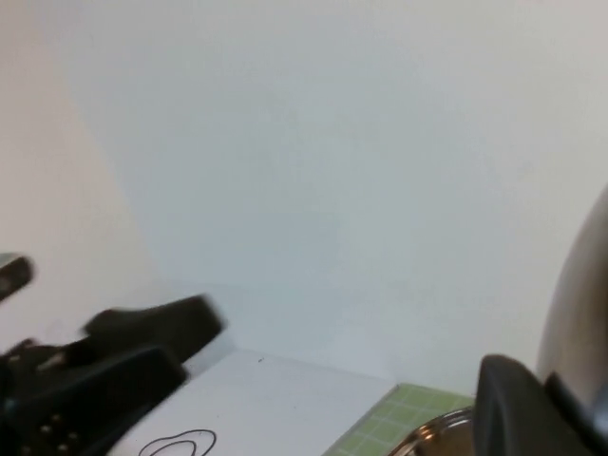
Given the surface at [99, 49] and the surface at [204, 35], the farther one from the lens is the surface at [99, 49].
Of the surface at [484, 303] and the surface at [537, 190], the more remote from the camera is the surface at [484, 303].
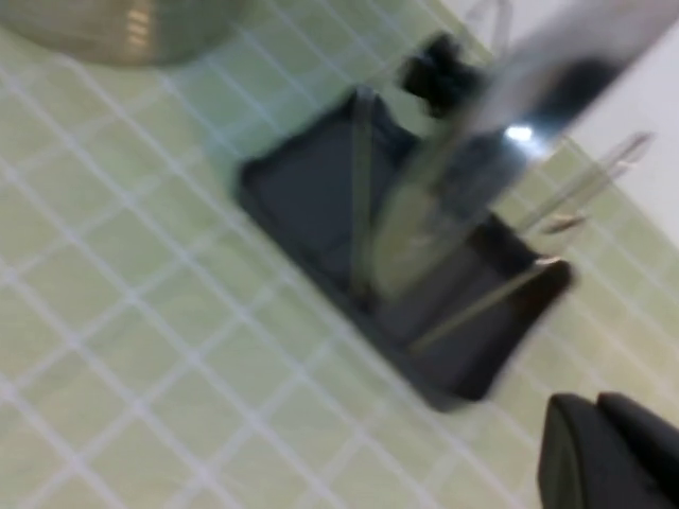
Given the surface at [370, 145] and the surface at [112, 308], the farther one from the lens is the surface at [370, 145].
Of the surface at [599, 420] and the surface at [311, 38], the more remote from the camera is the surface at [311, 38].
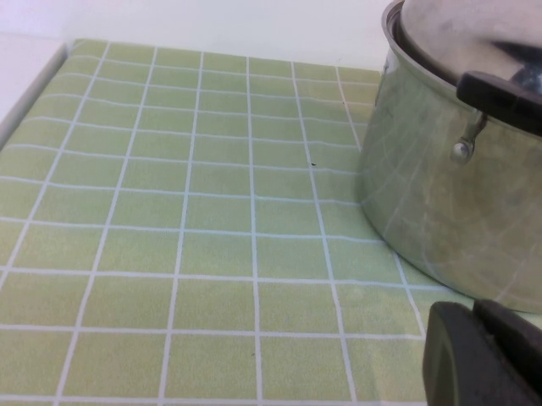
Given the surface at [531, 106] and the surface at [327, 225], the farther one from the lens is the surface at [327, 225].
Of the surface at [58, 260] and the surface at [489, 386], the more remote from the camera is the surface at [58, 260].
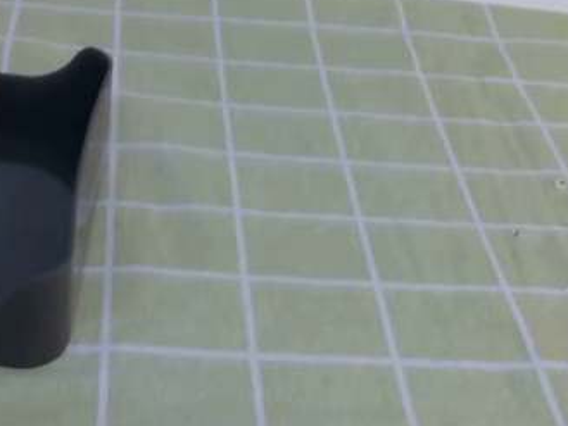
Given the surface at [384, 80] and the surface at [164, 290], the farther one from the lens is the surface at [384, 80].
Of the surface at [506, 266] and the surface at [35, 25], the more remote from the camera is the surface at [35, 25].
